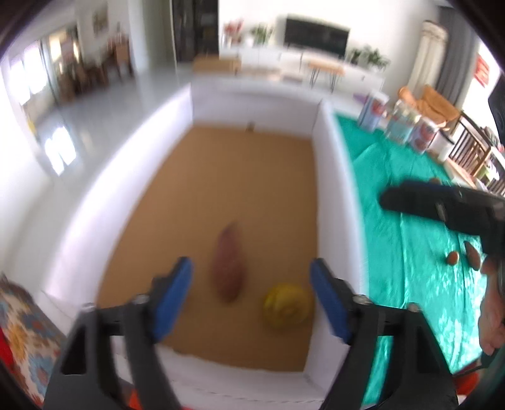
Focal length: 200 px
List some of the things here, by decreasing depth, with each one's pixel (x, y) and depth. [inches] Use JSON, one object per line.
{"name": "small wooden stool", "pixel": [336, 72], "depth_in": 76.3}
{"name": "white cabinet", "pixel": [355, 79], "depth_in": 76.0}
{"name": "brown oval object", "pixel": [228, 269], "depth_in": 9.1}
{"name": "yellow fruit", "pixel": [286, 306], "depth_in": 7.1}

